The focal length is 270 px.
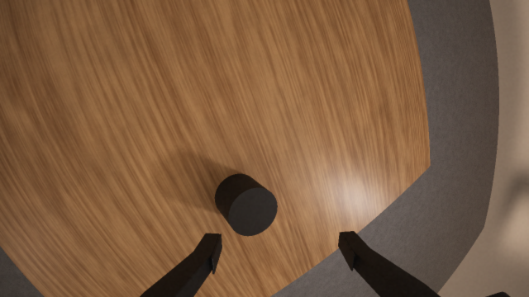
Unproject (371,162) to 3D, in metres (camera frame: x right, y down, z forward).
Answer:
(0.167, 0.021, 0.394)

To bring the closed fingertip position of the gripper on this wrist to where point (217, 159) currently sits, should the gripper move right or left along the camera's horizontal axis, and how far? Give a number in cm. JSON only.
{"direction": "left", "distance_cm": 5.9}

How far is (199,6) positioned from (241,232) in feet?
0.750

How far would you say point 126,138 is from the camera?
23.1 centimetres

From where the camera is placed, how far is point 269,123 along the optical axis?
0.297 meters

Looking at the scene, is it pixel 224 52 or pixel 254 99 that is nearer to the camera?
pixel 224 52

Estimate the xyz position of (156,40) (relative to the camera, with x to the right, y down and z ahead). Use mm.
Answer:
(-102, -102, 222)

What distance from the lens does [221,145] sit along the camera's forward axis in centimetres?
27.7

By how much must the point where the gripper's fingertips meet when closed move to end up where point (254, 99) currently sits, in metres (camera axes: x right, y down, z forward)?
(-0.020, -0.108, 0.129)

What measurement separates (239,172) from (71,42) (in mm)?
221

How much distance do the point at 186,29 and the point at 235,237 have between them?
240 millimetres

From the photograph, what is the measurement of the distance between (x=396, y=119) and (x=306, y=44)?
213 mm

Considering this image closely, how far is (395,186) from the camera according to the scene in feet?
1.453

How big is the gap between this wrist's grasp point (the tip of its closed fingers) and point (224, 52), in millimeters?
191

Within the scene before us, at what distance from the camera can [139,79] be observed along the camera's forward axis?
225mm

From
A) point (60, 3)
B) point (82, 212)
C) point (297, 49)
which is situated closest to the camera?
point (60, 3)

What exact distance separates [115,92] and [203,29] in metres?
0.105

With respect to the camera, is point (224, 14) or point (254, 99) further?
point (254, 99)

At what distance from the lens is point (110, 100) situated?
216 millimetres

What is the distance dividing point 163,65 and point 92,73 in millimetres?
68

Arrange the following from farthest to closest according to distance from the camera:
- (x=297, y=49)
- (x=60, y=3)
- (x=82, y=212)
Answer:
1. (x=297, y=49)
2. (x=82, y=212)
3. (x=60, y=3)

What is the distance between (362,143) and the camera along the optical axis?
37.5cm

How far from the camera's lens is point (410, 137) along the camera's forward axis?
0.435m

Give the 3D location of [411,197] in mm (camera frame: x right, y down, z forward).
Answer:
(1330, 443, 2133)

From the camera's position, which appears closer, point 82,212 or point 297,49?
point 82,212

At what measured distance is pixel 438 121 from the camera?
2.111 m
